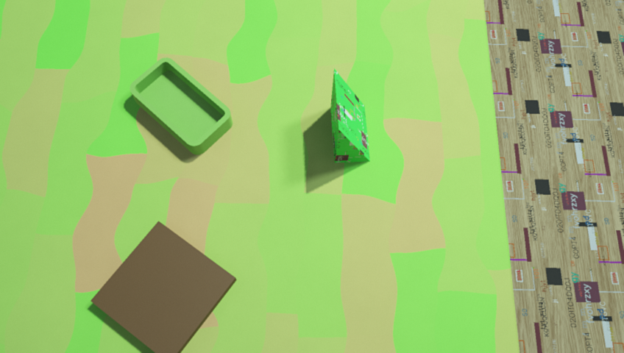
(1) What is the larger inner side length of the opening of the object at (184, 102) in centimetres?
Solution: 7
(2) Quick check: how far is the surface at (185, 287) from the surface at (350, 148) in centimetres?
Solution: 16
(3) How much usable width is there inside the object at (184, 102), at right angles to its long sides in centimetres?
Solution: 4
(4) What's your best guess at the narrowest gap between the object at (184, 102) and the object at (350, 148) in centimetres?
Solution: 8
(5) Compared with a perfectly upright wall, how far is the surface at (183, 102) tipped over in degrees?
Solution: 90
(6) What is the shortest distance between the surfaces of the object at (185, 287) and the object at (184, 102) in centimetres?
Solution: 6
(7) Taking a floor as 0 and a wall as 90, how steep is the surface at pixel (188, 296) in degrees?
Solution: 0
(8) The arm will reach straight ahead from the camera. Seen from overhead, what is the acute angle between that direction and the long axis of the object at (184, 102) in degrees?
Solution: 50
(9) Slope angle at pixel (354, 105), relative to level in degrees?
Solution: 65
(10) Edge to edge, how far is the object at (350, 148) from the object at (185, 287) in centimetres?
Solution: 12
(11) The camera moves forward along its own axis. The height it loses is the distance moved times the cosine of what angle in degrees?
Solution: 22
